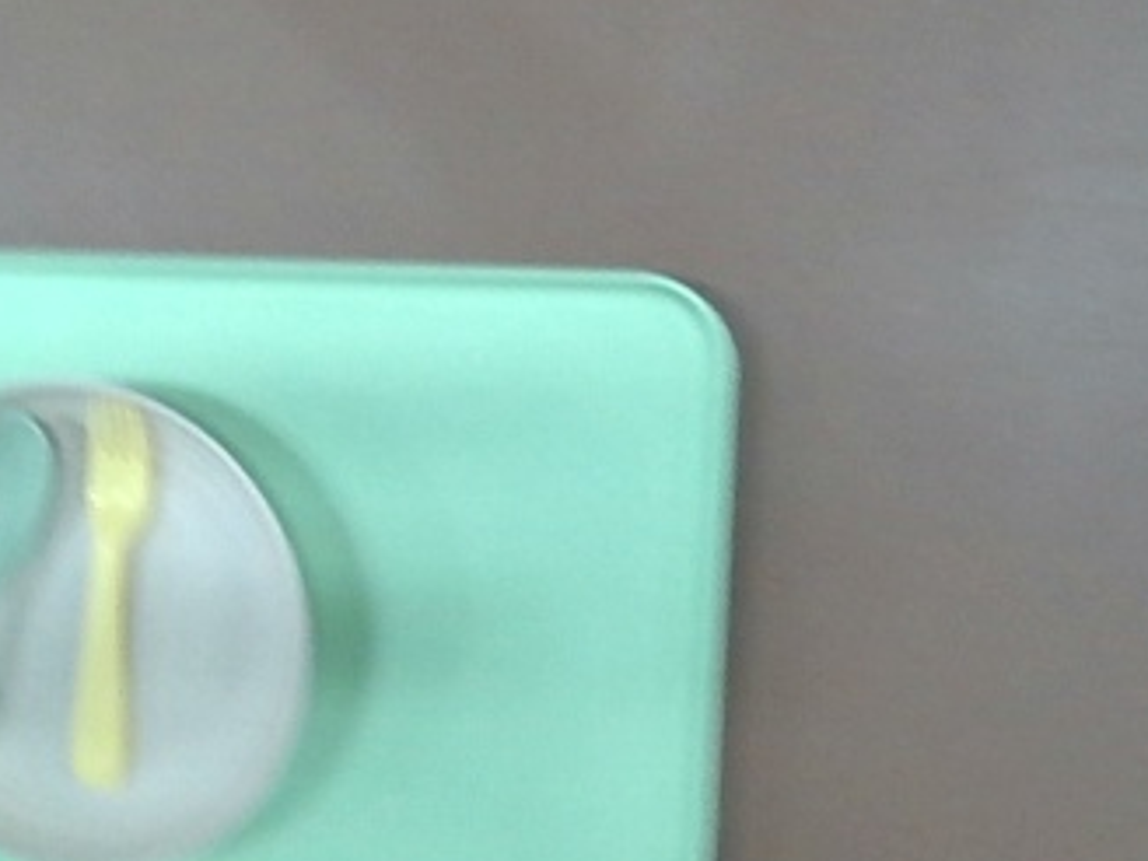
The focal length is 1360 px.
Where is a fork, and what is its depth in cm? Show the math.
Location: (124, 474)
Edge pixels: (106, 789), (122, 405)
Span in pixels = √((122 - 106)² + (789 - 405)²) = 384 px
Actual span ≈ 15.9 cm
Depth = focal length × actual span / span in pixels = 1360 × 15.9 / 384 = 56.3 cm
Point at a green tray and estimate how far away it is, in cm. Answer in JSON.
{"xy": [488, 449], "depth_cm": 51.8}
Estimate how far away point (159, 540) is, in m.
0.544
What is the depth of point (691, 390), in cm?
50.3
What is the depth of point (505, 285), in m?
0.511
